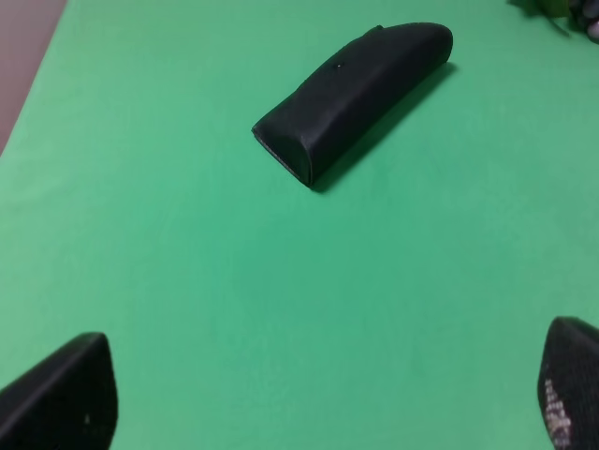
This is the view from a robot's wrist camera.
1. What distance separates the point at 440,83 from the point at 55,137?
A) 0.497 meters
B) 0.317 meters
C) 0.202 meters
B) 0.317 meters
2. What distance separates the point at 200,220 from the point at 55,344?
A) 0.123 meters
B) 0.234 meters
A) 0.123 meters
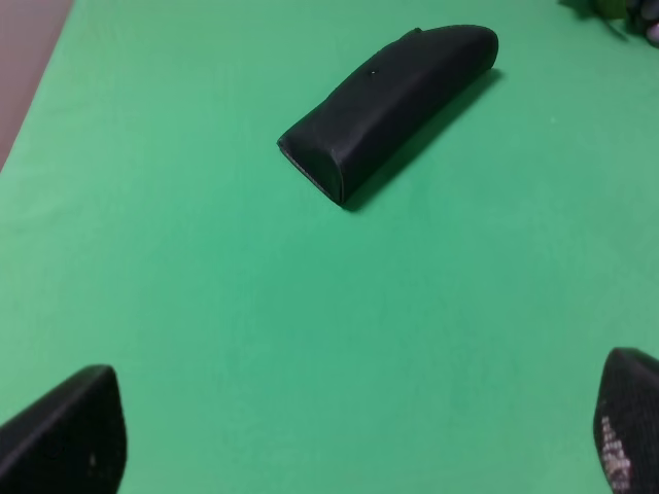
3. What distance separates the point at 150,163 from the point at 369,193?
A) 0.247 meters
B) 0.158 meters
B) 0.158 meters
4. What distance separates the point at 358,190 from the point at 350,338?
A) 0.111 meters
B) 0.056 meters
A) 0.111 meters
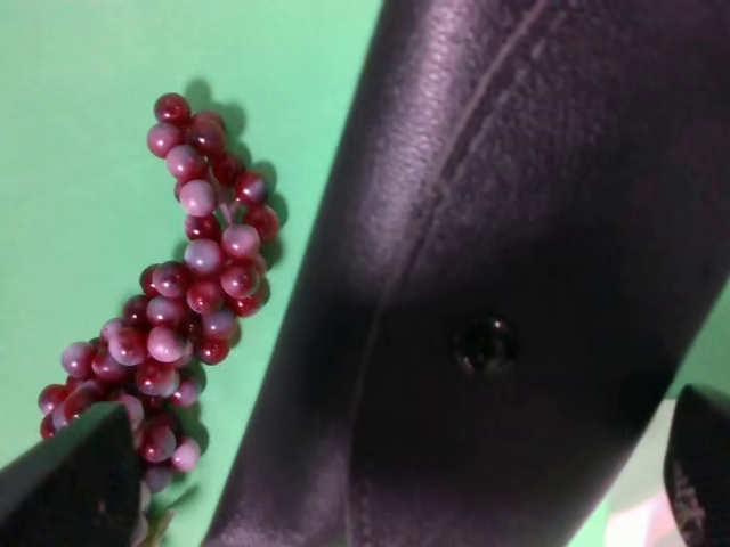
5. What distance separates the point at 136,206 from the point at 53,116?
A) 0.111 meters
B) 0.035 meters
C) 0.020 meters
D) 0.063 meters
D) 0.063 meters
6. What distance separates the point at 81,360 from the point at 258,190?
A) 0.049 meters
B) 0.107 meters
C) 0.233 meters
B) 0.107 meters
